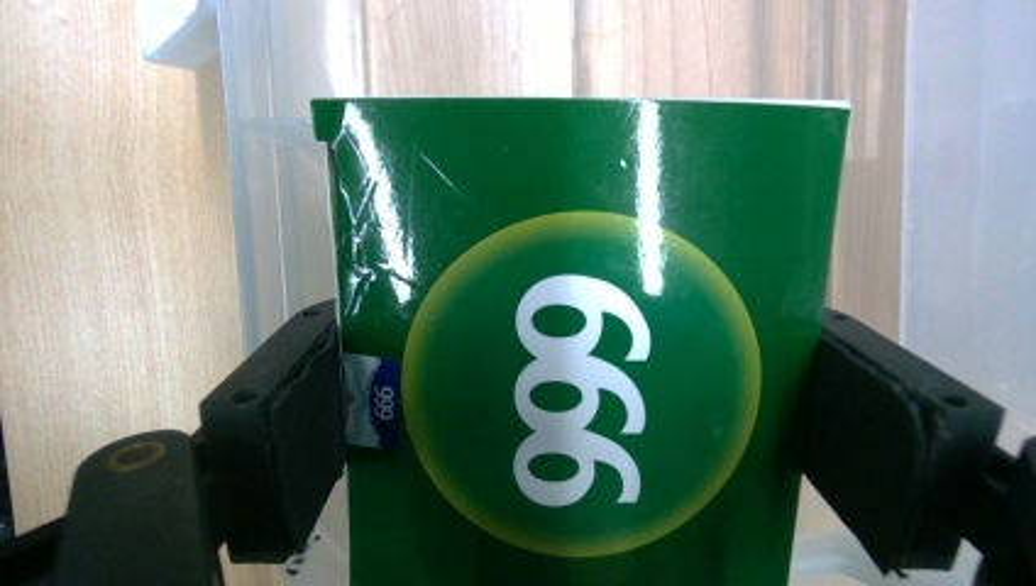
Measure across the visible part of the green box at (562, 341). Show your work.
True span: about 7.2 cm
Endpoints: (343, 341), (814, 341)
Span in the image = 814 - 343 = 471 px
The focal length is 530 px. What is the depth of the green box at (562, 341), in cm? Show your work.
Distance from the camera = focal length * true span / span in the image = 530 * 7.2 / 471 = 8.1 cm
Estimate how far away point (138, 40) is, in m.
0.180
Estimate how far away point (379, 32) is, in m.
0.186
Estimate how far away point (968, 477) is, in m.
0.063
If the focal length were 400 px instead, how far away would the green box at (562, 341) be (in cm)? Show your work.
Distance from the camera = focal length * true span / span in the image = 400 * 7.2 / 471 = 6.1 cm
